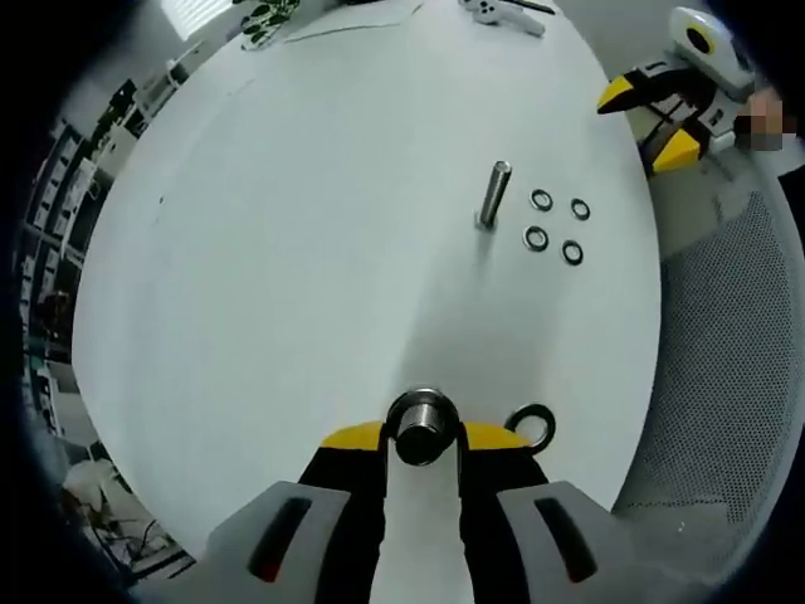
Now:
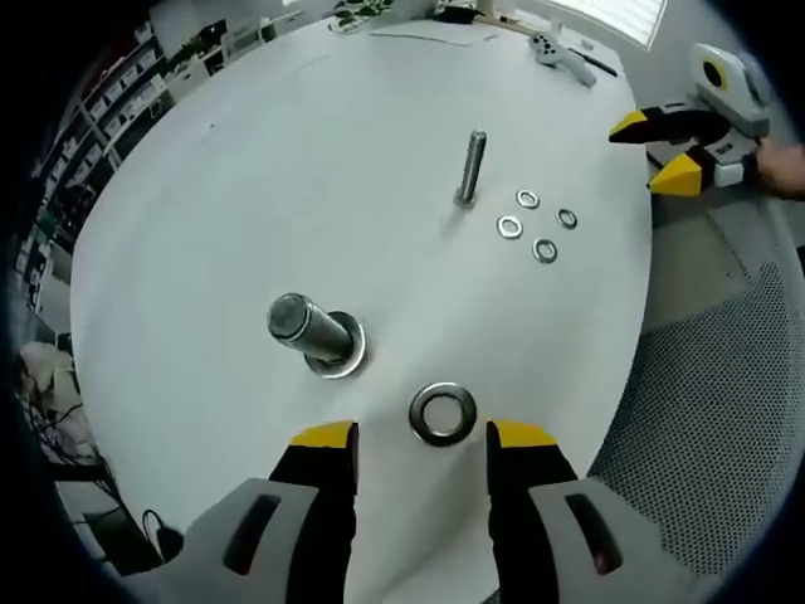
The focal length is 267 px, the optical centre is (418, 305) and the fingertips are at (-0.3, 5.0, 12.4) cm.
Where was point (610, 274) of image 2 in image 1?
[628, 256]
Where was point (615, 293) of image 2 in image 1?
[635, 273]
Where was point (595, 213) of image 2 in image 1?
[599, 193]
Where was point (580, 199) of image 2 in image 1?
[582, 181]
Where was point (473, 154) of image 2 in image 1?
[497, 184]
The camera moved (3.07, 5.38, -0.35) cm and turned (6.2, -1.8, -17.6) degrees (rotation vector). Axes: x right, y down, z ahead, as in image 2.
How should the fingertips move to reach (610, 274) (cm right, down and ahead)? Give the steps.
In image 1: (628, 256)
Lens distortion: too large to triangulate
Depth: about 16.3 cm
Right of the camera: about 14.5 cm
Down from the camera: about -2.3 cm
Offset = (right, down, depth) - fingertips = (14.5, -2.3, 16.3) - (-0.3, 5.0, 12.4) = (14.8, -7.3, 3.9) cm
Between the fingers? no
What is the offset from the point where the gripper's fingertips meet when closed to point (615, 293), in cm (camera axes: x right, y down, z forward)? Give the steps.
In image 1: (635, 273)
Lens distortion: too large to triangulate
Depth: about 15.9 cm
Right of the camera: about 14.7 cm
Down from the camera: about -0.9 cm
Offset = (right, down, depth) - fingertips = (14.7, -0.9, 15.9) - (-0.3, 5.0, 12.4) = (15.0, -5.9, 3.5) cm
Between the fingers? no
